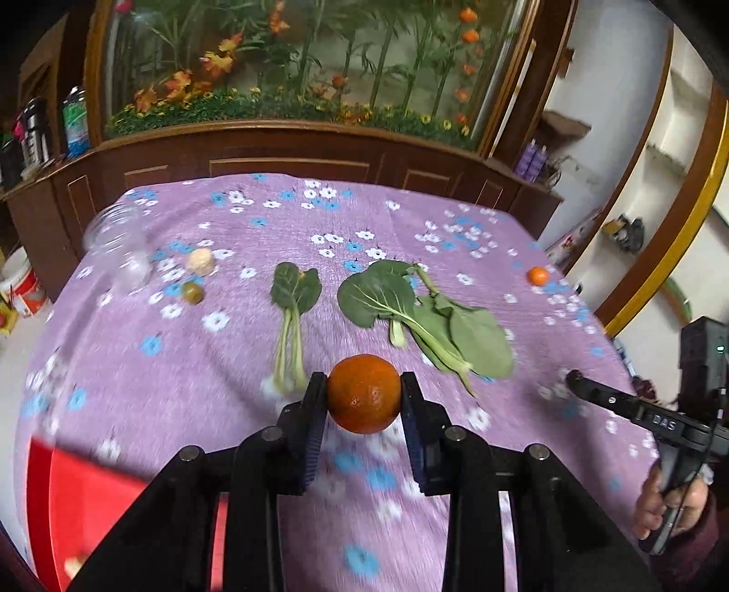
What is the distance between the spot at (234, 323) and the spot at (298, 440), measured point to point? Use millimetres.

212 mm

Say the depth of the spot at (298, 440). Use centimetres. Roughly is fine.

7 cm

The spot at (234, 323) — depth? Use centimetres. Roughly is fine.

25 cm

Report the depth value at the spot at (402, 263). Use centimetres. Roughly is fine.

37 cm

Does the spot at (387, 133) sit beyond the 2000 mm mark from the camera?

no

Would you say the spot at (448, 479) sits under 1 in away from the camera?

no

